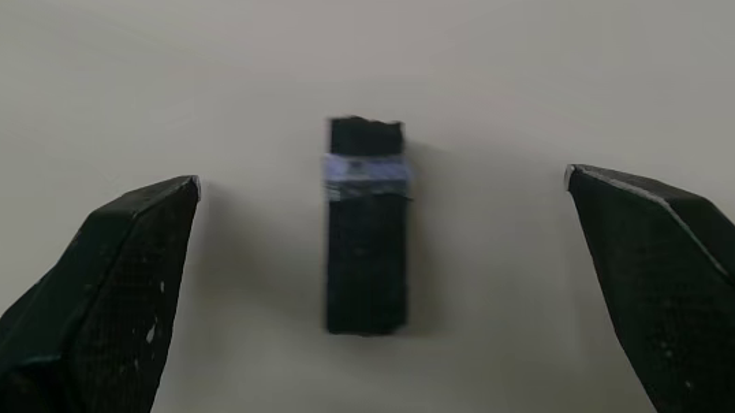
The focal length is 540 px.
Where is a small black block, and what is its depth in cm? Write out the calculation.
Pixel: (366, 226)
Edges: (366, 119), (366, 335)
Span in the image = 335 - 119 = 216 px
Actual span ≈ 3.7 cm
Depth = focal length × actual span / span in the image = 540 × 3.7 / 216 = 9.2 cm
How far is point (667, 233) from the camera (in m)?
0.071
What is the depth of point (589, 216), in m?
0.093
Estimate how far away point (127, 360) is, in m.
0.069
